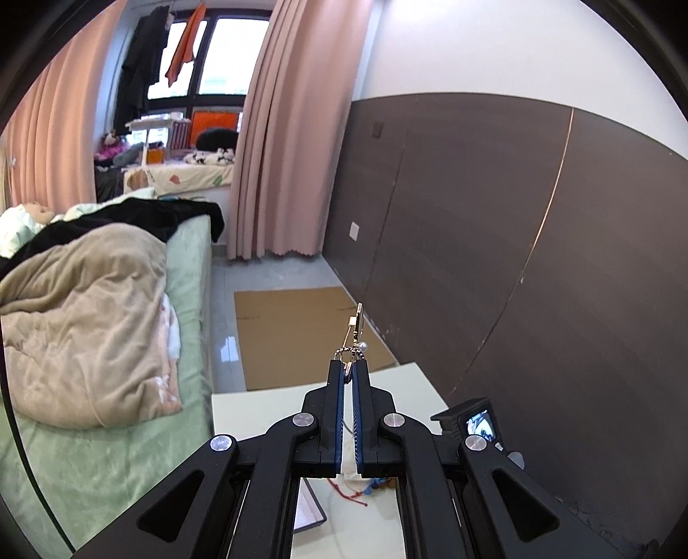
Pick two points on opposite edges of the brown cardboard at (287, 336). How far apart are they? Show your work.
True size ≈ 53.3 cm
Edge pixels: (239, 341), (346, 331)
Apparent size = √((346 − 239)² + (341 − 331)²) = 107 px
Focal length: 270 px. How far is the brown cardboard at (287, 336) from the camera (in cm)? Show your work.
Depth = focal length × true size ÷ apparent size = 270 × 53.3 ÷ 107 = 134.5 cm
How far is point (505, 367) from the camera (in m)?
0.70
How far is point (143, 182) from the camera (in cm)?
117.6
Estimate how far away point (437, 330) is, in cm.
98.8
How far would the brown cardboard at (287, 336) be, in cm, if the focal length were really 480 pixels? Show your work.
Depth = focal length × true size ÷ apparent size = 480 × 53.3 ÷ 107 = 239.1 cm
